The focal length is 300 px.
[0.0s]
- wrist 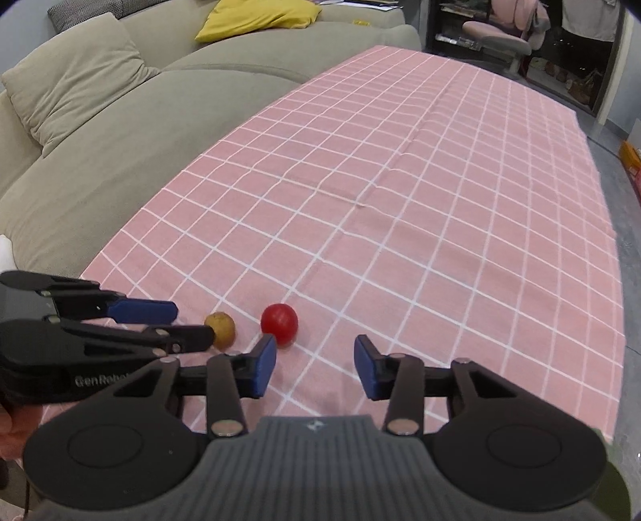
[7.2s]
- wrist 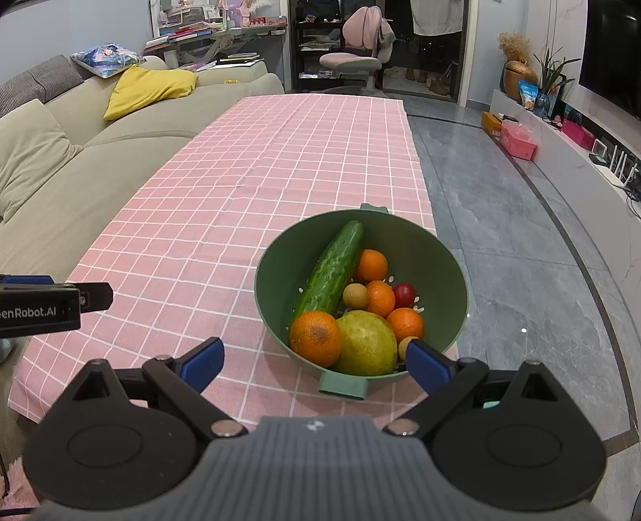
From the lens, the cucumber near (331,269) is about 29.3 cm away.
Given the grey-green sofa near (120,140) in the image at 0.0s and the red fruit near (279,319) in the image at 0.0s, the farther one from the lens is the grey-green sofa.
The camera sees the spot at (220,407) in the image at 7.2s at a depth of 25.9 cm.
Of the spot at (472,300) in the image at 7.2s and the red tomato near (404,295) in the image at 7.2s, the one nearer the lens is the red tomato near (404,295) in the image at 7.2s.
